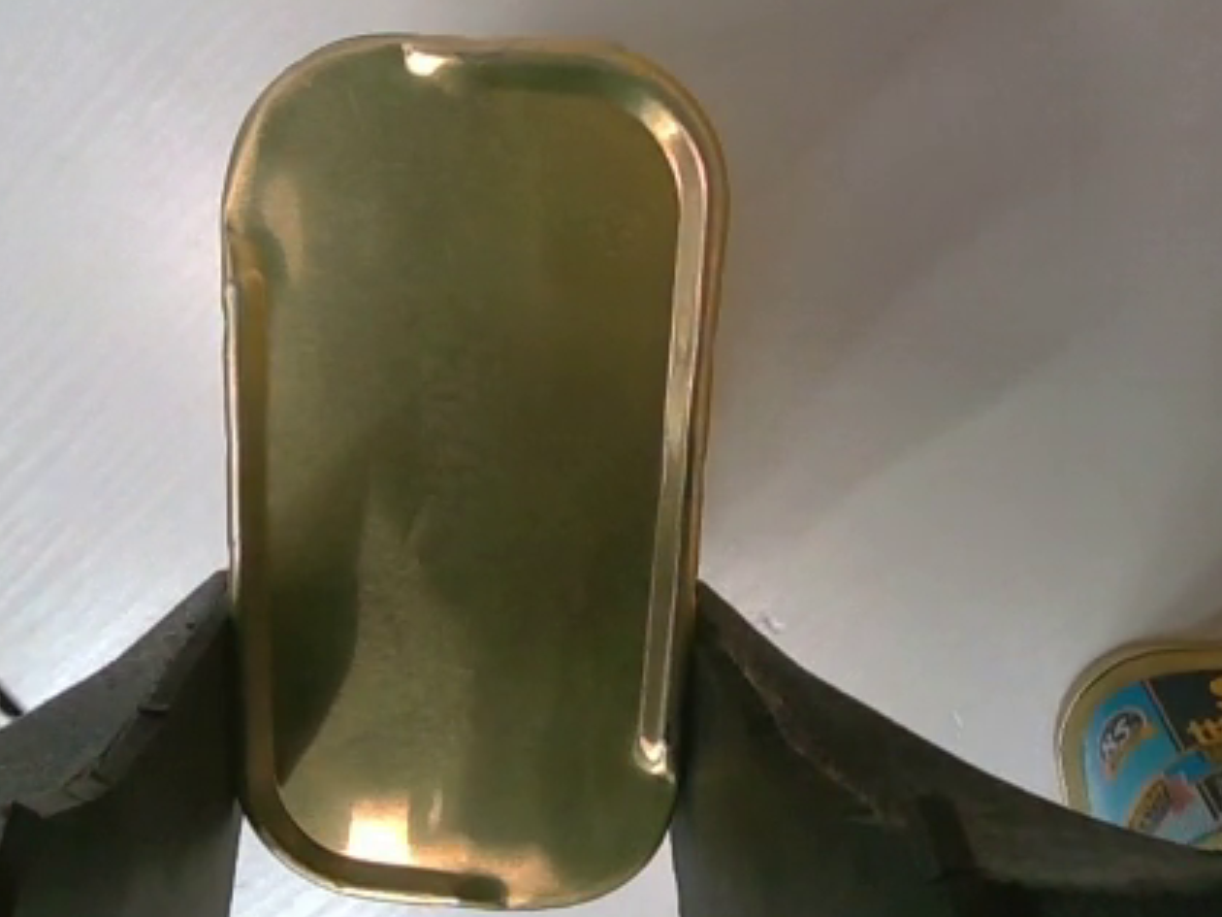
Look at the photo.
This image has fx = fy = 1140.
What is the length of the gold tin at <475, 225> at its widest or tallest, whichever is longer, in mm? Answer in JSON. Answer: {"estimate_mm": 92}
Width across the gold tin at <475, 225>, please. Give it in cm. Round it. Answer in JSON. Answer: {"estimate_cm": 5}
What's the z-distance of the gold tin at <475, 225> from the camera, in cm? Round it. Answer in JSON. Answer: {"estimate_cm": 11}
